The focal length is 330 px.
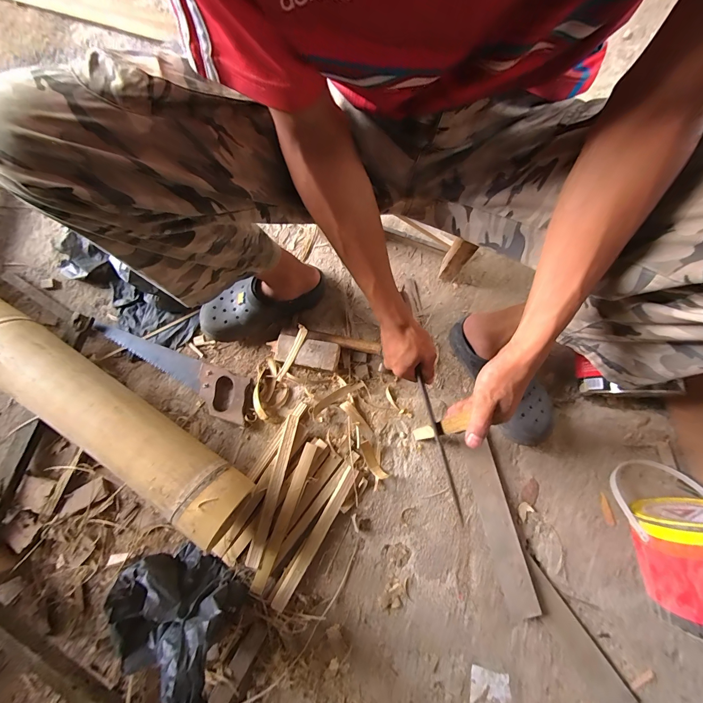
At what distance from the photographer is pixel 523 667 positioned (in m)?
0.581

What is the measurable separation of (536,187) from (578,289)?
12.8 centimetres

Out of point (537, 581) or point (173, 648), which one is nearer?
point (173, 648)

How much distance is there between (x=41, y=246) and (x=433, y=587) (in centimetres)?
113.2

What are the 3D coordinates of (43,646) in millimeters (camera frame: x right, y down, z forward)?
(-512, 492, 549)

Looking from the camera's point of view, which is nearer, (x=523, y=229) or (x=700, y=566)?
(x=523, y=229)

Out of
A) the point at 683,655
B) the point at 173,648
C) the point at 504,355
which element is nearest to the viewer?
the point at 504,355

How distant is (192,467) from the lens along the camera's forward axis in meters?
0.526

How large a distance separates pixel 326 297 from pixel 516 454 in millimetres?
506

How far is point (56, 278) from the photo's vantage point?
759 millimetres

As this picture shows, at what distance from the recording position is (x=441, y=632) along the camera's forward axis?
0.592 metres

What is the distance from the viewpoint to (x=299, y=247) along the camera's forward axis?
77.0 cm

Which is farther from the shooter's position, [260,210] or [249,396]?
[249,396]

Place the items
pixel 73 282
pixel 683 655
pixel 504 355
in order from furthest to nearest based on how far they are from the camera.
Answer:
pixel 73 282 > pixel 683 655 > pixel 504 355

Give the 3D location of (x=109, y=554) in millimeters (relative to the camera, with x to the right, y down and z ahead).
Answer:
(-454, 381, 620)

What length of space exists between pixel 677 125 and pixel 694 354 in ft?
0.876

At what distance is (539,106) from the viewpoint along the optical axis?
365mm

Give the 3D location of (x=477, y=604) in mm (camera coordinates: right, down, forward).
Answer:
(229, 459, 597)

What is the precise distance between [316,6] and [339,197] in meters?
0.161

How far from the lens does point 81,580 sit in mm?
606

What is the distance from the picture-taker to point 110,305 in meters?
0.757

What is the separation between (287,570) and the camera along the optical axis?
23.67 inches

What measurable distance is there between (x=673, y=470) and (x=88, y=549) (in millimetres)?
1106
